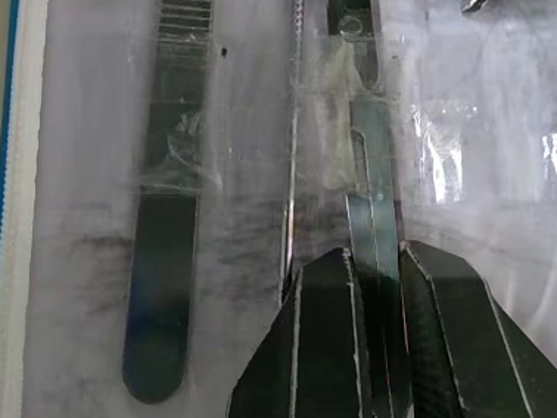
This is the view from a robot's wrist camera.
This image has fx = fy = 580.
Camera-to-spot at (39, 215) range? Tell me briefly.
4.6 inches.

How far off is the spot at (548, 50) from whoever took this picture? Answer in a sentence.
It's roughly 4.7 inches from the lens.

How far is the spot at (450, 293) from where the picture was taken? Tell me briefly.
3.0 inches or so.

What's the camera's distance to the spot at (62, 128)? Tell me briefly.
Maybe 4.5 inches.

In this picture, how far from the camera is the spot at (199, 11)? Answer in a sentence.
The camera is 4.8 inches from the spot at (199, 11).

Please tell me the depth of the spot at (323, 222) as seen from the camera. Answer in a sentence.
The camera is 4.2 inches from the spot at (323, 222).

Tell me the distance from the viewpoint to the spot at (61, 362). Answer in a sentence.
It's about 4.3 inches away.

